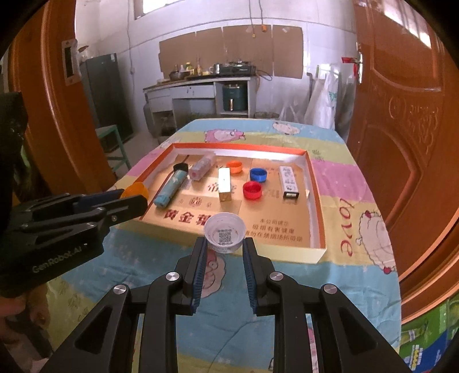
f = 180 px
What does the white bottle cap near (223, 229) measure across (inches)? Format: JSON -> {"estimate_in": 1.2}
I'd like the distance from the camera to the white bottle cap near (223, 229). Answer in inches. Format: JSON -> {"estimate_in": 5.2}
